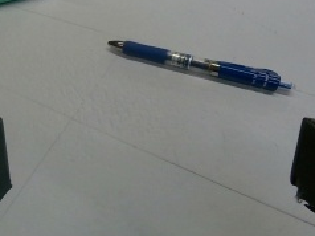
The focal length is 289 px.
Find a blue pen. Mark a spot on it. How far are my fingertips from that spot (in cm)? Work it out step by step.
Where the fingertips would meet: pixel (145, 126), depth ≈ 11.2 cm
Blue pen: pixel (200, 66), depth ≈ 22.9 cm
Ahead = object depth − fingertip depth = 22.9 − 11.2 = 11.7 cm
Right of the fingertips ≈ 5.3 cm
Down from the fingertips ≈ -4.0 cm
Distance = √(ahead² + right² + down²) = √(11.7² + 5.3² + (-4.0)²) = 13.5 cm
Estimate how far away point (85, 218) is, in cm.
18.2
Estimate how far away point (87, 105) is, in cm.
23.0
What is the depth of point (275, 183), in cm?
18.0
